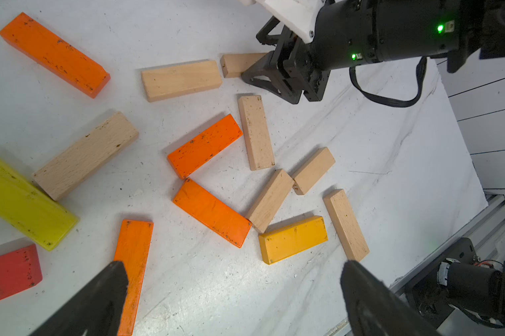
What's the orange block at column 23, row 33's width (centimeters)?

3.0 centimeters.

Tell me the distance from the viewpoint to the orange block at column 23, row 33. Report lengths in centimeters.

20.6 centimeters.

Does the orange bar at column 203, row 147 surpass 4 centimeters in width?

No.

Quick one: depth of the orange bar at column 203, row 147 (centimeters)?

25.1 centimeters.

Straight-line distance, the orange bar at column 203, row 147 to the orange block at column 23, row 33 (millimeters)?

195 millimeters.

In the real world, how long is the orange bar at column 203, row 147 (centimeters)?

8.9 centimeters.

